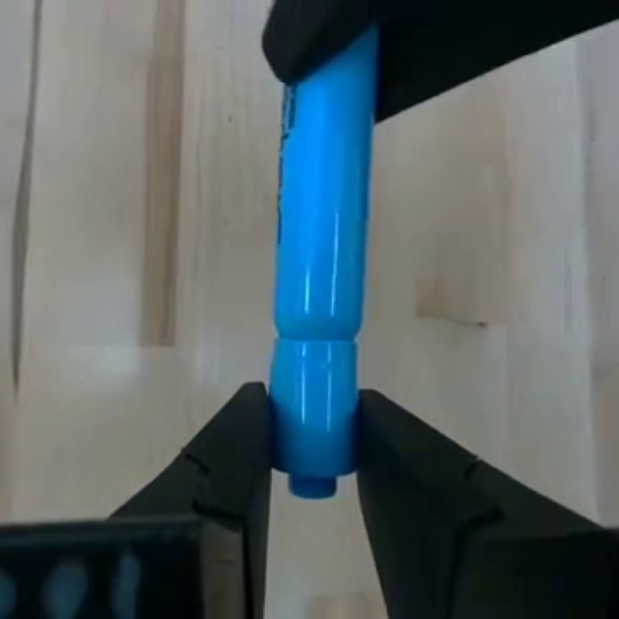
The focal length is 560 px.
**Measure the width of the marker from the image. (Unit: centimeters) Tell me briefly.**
Maybe 1.5 centimeters.

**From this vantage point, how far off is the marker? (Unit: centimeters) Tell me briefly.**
That's 9.6 centimeters.

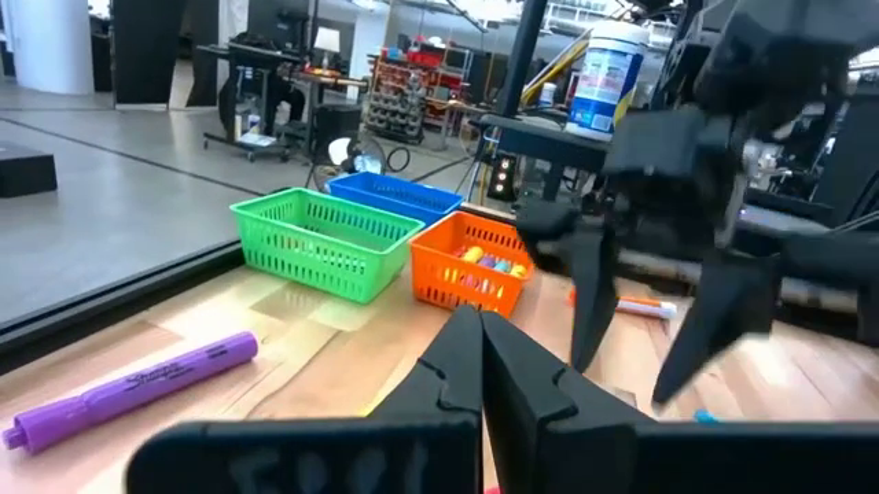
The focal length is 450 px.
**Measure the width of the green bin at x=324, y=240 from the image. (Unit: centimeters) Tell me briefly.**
Maybe 15.2 centimeters.

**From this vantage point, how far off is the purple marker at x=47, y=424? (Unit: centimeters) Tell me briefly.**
That's 20.3 centimeters.

